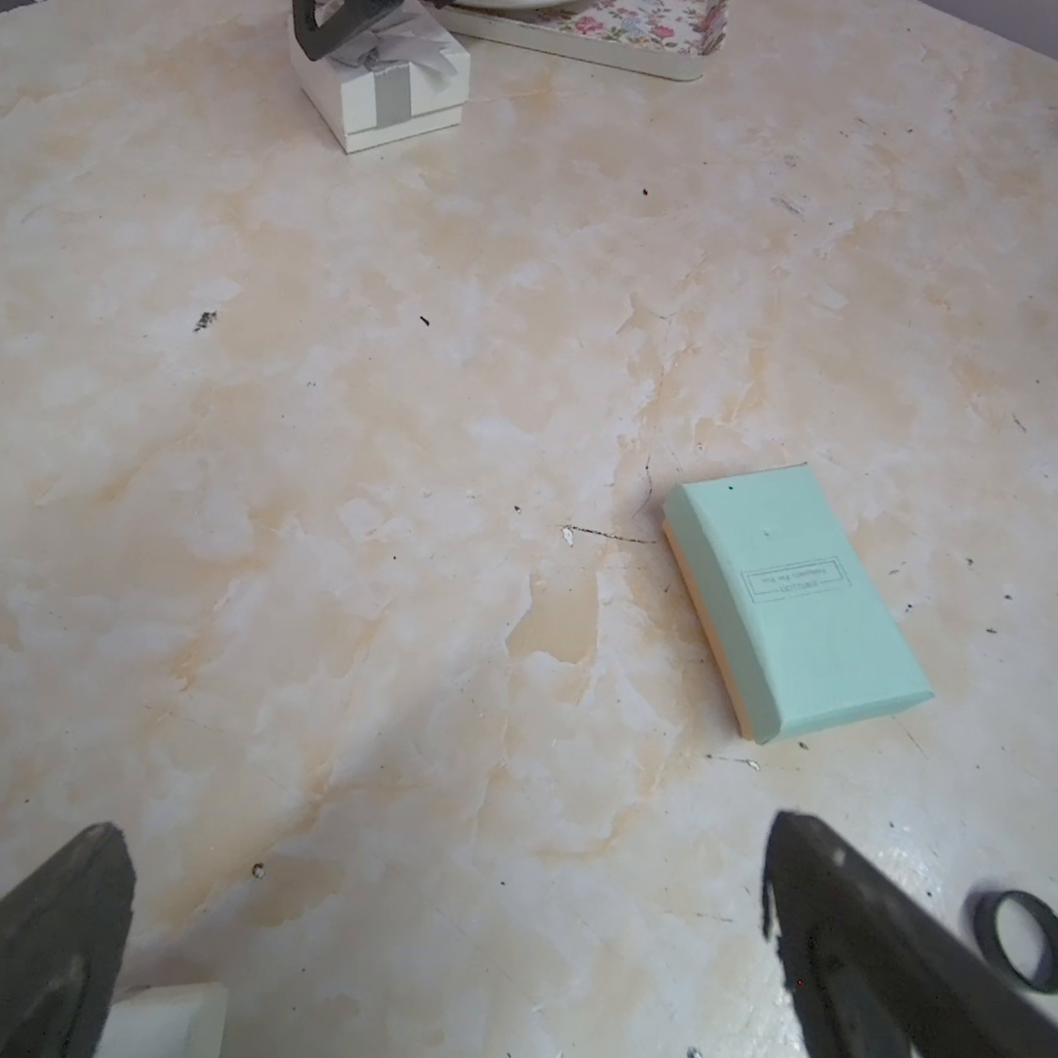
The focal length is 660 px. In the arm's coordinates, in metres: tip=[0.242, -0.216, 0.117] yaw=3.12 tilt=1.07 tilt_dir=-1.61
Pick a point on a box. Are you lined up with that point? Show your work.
Box: pixel (811, 649)
Going straight down, the gripper lands at: (427, 909)
Offset right in the picture ≈ 0.116 m
Offset up in the picture ≈ 0.063 m
Picture right, in the arm's axes = (cos(yaw), sin(yaw)) = (cos(3.12), sin(3.12)) = (-1.000, 0.022)
Picture up, in the arm's axes = (-sin(yaw), cos(yaw)) = (-0.022, -1.000)
Move = offset right × picture right + offset up × picture up = 0.116 × (-1.000, 0.022) + 0.063 × (-0.022, -1.000) = (-0.117, -0.060) m
New position = tip + move = (0.242, -0.216) + (-0.117, -0.060) = (0.125, -0.276) m
Length of the move = √((-0.117)² + (-0.060)²) = 0.131 m
Lined up (within 0.02 m)? 0.131 ≥ 0.02, so no
